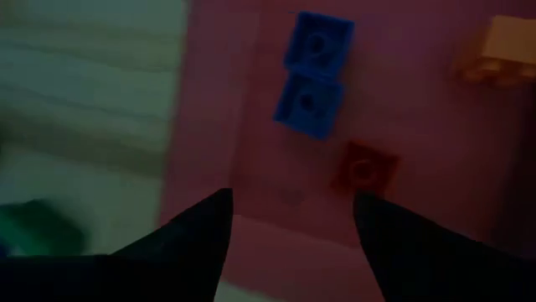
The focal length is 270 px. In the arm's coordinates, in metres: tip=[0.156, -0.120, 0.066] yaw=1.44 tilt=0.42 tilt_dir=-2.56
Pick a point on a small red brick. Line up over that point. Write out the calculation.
Small red brick: pixel (361, 166)
Spot straight below the gripper: (319, 175)
Gap right in the picture ≈ 0.026 m
Gap up in the picture ≈ 0.007 m
Picture right, in the arm's axes = (cos(yaw), sin(yaw)) = (cos(1.44), sin(1.44)) = (0.130, 0.991)
Picture up, in the arm's axes = (-sin(yaw), cos(yaw)) = (-0.991, 0.130)
Move = gap right × picture right + gap up × picture up = 0.026 × (0.130, 0.991) + 0.007 × (-0.991, 0.130) = (-0.004, 0.027) m
New position = tip + move = (0.156, -0.120) + (-0.004, 0.027) = (0.152, -0.093) m
Length of the move = √((-0.004)² + 0.027²) = 0.027 m
Lined up before moving (within 0.02 m)? 0.027 ≥ 0.02, so no
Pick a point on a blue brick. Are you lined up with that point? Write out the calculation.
Blue brick: pixel (311, 75)
Spot straight below the gripper: (319, 175)
Gap right in the picture ≈ -0.002 m
Gap up in the picture ≈ 0.059 m
Picture right, in the arm's axes = (cos(yaw), sin(yaw)) = (cos(1.44), sin(1.44)) = (0.130, 0.991)
Picture up, in the arm's axes = (-sin(yaw), cos(yaw)) = (-0.991, 0.130)
Move = gap right × picture right + gap up × picture up = -0.002 × (0.130, 0.991) + 0.059 × (-0.991, 0.130) = (-0.059, 0.006) m
New position = tip + move = (0.156, -0.120) + (-0.059, 0.006) = (0.097, -0.114) m
Length of the move = √((-0.059)² + 0.006²) = 0.059 m
Lined up (within 0.02 m)? 0.059 ≥ 0.02, so no
